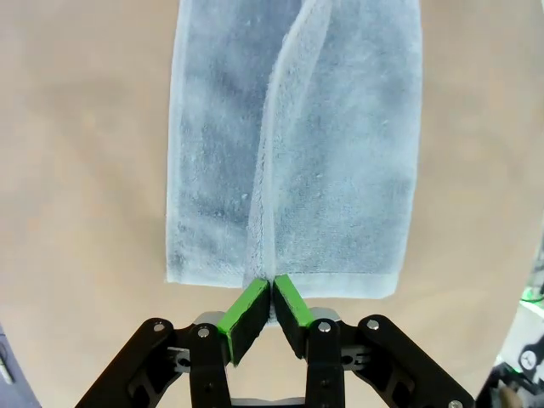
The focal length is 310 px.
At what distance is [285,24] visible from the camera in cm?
17.8

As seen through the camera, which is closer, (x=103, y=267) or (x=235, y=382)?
(x=103, y=267)

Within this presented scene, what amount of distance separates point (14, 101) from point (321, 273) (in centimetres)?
27.3

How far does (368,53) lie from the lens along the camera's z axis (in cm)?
19.1

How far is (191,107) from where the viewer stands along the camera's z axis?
0.186 metres

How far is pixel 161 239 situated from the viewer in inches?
8.15

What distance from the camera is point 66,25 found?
15.6 centimetres

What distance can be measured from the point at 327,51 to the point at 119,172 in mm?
163

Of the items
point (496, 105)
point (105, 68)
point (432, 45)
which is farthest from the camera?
point (496, 105)

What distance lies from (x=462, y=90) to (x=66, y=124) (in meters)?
0.304

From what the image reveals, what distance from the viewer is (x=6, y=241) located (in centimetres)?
18.9

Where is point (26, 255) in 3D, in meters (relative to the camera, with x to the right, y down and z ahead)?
(-0.199, 0.036, 0.195)

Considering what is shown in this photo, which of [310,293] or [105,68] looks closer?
[105,68]

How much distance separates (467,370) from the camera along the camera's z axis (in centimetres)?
30.5

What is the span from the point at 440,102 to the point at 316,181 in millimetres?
121

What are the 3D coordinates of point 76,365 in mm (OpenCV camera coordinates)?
(-184, 146, 227)

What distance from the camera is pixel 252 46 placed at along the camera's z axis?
0.592 feet

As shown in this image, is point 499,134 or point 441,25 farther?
point 499,134

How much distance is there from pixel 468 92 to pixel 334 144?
13.4 centimetres

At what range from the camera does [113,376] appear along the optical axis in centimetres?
8.2

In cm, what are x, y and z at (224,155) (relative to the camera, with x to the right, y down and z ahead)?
(-2.9, -3.6, 19.7)

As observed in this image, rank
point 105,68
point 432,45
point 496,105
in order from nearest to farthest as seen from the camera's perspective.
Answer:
point 105,68 < point 432,45 < point 496,105

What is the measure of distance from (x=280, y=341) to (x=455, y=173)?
20.3 cm
